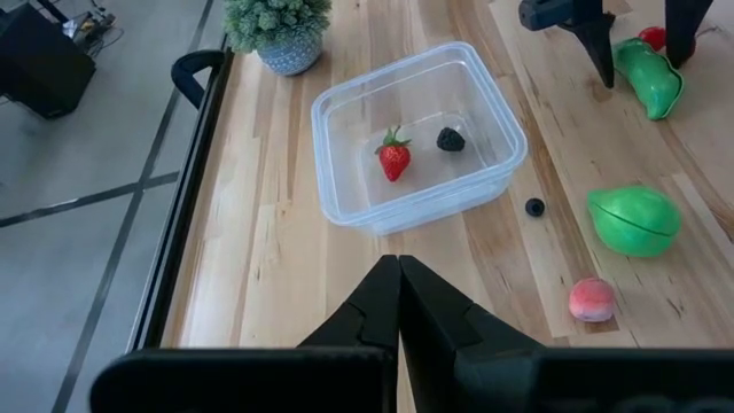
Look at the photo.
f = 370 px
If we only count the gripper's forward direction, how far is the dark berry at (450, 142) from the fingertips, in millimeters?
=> about 264 millimeters
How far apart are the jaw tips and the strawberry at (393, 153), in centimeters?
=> about 25.9 centimeters
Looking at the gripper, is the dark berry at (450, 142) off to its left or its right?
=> right
